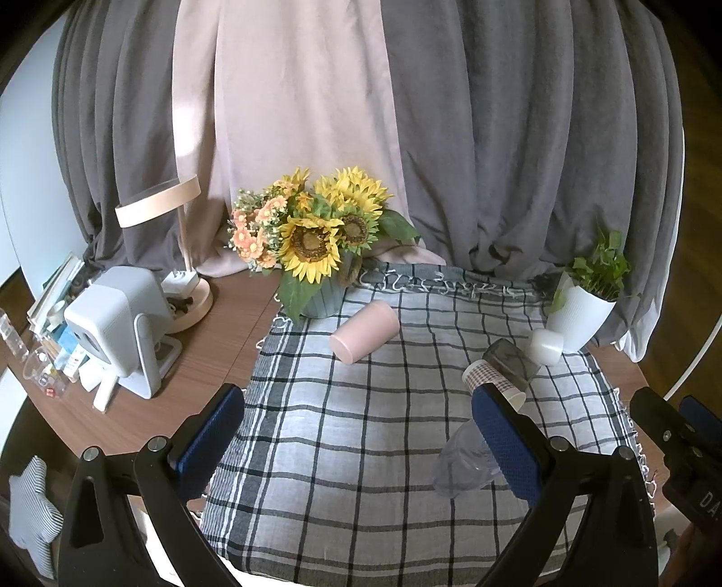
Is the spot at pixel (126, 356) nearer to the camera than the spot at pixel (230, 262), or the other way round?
The spot at pixel (126, 356)
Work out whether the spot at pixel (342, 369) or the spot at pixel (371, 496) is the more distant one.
The spot at pixel (342, 369)
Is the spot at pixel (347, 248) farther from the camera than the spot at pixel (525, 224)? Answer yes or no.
No
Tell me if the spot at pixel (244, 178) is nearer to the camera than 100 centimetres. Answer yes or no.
Yes
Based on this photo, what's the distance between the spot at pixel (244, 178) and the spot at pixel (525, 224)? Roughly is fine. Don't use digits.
Fifty-five centimetres
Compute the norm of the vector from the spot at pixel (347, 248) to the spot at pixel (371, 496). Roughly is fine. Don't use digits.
Thirty-one centimetres
